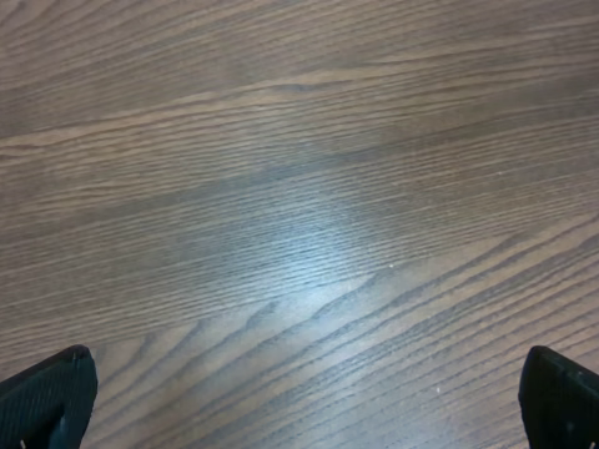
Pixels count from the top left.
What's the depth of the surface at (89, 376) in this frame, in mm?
Around 86 millimeters

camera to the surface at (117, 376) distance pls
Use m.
Around 0.249 meters

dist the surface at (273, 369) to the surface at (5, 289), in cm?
Around 18.1 centimeters

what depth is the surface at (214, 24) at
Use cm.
Around 32.5 centimeters

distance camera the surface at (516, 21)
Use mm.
Around 339 millimeters

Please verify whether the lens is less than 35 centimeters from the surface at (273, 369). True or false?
True

